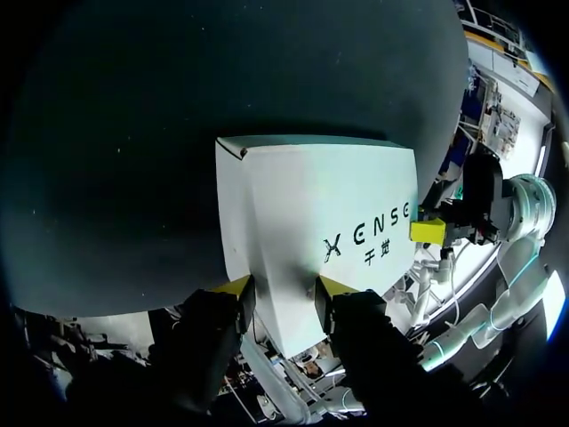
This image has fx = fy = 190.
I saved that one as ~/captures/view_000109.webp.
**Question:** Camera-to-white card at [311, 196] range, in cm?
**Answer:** ~9.5 cm.

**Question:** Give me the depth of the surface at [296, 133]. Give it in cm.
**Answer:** ~13.3 cm.

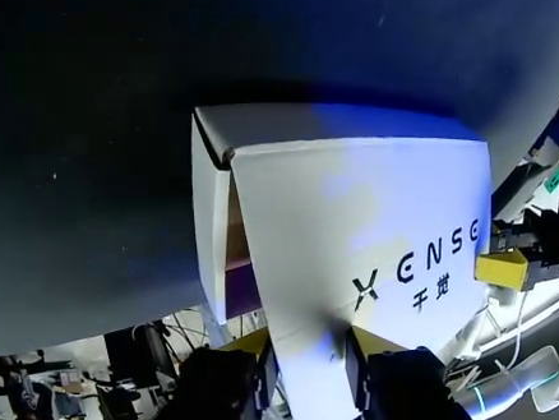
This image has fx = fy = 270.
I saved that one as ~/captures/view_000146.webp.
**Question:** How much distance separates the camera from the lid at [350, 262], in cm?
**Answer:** ~11.4 cm.

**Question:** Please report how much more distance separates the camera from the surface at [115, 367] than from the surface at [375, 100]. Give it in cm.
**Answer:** ~89.5 cm.

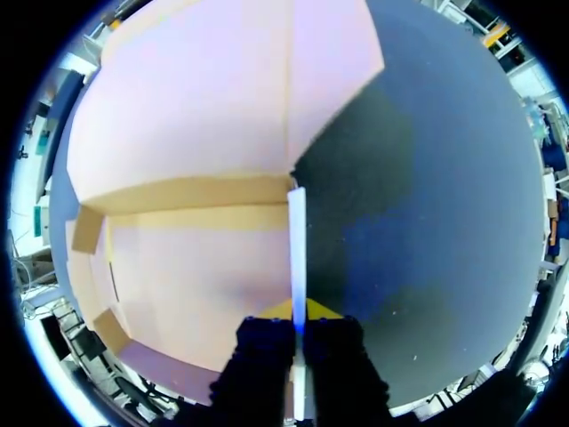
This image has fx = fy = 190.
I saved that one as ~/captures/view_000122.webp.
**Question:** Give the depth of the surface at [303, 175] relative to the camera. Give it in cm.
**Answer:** ~10.5 cm.

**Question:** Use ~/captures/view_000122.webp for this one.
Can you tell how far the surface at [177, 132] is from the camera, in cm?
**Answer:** ~10.5 cm.

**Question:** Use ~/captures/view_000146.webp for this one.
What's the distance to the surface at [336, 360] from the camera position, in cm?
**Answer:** ~12.3 cm.

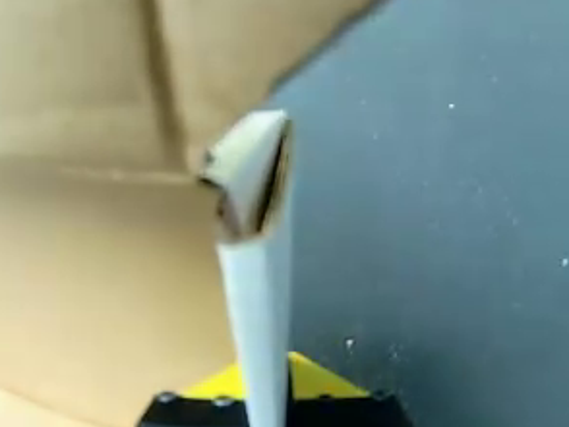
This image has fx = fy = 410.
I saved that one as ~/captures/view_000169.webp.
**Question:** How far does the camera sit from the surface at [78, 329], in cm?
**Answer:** ~12.0 cm.

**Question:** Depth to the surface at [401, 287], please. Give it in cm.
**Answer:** ~18.3 cm.

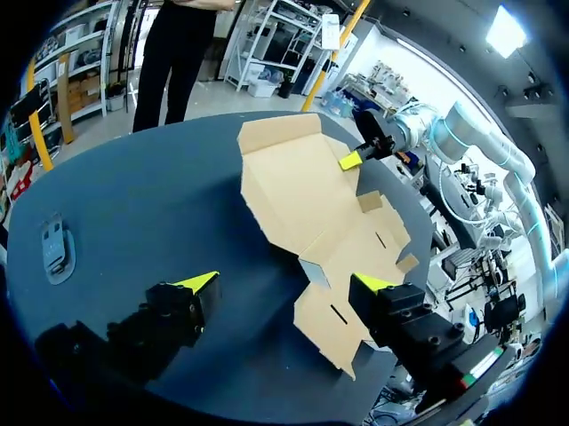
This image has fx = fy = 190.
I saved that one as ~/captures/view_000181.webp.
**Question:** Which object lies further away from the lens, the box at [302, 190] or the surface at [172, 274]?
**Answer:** The box at [302, 190].

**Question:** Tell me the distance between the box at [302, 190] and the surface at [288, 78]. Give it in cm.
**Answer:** ~362.3 cm.

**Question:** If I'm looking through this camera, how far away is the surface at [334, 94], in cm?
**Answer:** ~315.7 cm.

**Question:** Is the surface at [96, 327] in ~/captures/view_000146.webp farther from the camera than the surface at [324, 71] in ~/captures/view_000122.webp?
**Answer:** Yes.

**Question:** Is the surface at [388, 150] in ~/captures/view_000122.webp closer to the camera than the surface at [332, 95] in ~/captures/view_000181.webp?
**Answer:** Yes.

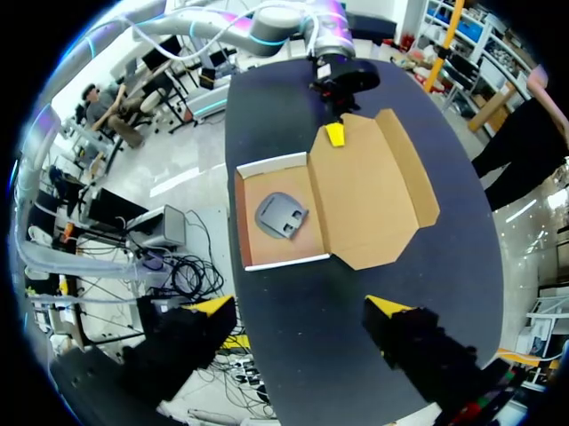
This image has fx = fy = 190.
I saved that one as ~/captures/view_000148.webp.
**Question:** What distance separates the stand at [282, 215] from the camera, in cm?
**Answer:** ~33.4 cm.

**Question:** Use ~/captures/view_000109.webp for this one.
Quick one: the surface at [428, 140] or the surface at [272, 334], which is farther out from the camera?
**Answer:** The surface at [428, 140].

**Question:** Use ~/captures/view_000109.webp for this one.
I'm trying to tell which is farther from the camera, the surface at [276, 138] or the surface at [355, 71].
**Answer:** The surface at [355, 71].

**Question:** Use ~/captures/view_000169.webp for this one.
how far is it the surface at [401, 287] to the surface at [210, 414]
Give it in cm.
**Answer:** ~12.9 cm.

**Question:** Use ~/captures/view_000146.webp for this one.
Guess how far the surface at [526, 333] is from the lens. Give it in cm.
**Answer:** ~284.7 cm.

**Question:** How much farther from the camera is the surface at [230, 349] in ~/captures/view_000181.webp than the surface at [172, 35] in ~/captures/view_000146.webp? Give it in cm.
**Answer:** 8.6 cm.

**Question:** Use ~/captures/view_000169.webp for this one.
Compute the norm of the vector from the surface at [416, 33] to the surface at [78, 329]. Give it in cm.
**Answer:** ~29.4 cm.

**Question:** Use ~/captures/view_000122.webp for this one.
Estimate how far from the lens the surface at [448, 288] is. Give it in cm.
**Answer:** ~10.5 cm.

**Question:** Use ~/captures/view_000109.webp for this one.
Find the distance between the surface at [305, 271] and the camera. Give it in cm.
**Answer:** ~10.1 cm.

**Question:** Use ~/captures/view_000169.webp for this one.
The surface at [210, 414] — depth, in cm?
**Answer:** ~7.4 cm.

